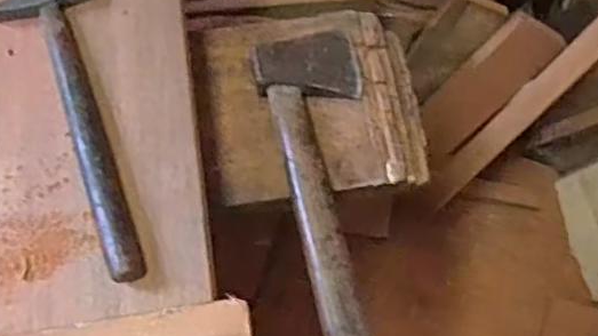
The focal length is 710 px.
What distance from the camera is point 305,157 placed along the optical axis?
0.661m

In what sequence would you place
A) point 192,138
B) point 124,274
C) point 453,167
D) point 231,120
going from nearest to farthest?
point 124,274 → point 192,138 → point 231,120 → point 453,167

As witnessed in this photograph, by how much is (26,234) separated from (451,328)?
1023 millimetres

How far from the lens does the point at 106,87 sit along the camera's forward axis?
62.5 centimetres

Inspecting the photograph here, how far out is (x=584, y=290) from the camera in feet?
4.608

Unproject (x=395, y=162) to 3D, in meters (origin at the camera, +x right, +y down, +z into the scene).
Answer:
(0.093, -0.005, 0.683)

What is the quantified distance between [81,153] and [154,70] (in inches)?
3.94

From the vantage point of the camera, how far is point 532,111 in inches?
45.59

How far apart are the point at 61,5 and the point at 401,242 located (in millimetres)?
853

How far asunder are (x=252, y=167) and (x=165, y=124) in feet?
0.345

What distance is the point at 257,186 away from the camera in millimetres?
676

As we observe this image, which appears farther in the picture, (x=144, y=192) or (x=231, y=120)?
(x=231, y=120)

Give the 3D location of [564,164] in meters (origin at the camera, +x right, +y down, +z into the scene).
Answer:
(0.513, -0.008, 1.356)

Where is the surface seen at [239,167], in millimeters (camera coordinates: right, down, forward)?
(-57, -1, 684)

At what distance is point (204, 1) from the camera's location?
1.024 m

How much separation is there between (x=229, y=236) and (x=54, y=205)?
0.683 m

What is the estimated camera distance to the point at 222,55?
0.735 metres

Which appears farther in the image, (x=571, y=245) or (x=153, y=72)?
(x=571, y=245)

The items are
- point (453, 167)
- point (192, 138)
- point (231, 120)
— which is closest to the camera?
point (192, 138)

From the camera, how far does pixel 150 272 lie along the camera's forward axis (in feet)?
1.849

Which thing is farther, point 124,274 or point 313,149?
point 313,149

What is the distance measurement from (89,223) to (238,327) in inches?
5.96

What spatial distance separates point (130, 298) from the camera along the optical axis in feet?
1.827
